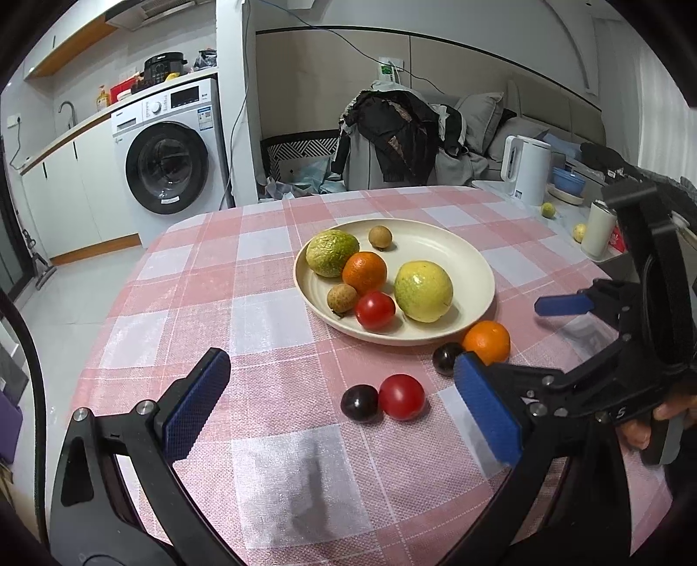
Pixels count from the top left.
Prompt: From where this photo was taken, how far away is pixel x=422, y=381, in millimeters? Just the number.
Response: 209

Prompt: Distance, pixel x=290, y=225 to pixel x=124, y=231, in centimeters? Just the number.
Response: 171.2

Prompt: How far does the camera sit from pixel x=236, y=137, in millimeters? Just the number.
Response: 1323

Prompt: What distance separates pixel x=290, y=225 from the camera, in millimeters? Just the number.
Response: 464

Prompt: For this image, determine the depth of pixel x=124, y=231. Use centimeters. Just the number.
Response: 139.5

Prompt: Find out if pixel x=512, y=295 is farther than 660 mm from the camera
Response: no

